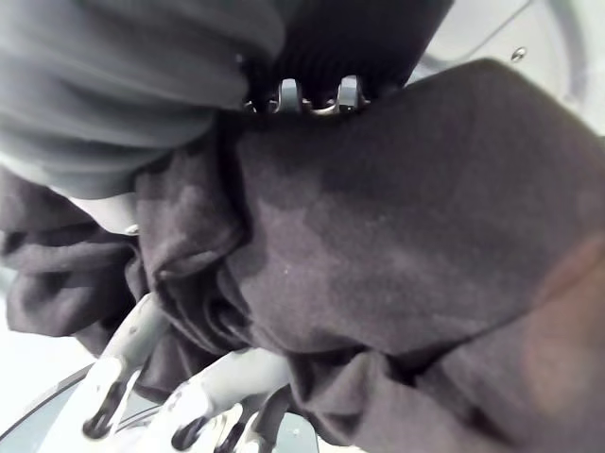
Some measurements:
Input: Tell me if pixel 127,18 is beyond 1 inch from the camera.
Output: Yes
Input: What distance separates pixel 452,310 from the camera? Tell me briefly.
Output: Roughly 2.3 inches.
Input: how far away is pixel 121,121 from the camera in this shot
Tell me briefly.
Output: 2.9 inches.
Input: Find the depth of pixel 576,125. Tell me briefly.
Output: 2.1 inches.
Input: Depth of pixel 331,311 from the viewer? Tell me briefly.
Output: I'd estimate 2.6 inches.
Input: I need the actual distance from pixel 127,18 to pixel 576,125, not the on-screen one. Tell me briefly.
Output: 3.4 inches or so.
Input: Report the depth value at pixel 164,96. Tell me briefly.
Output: That's 2.8 inches.
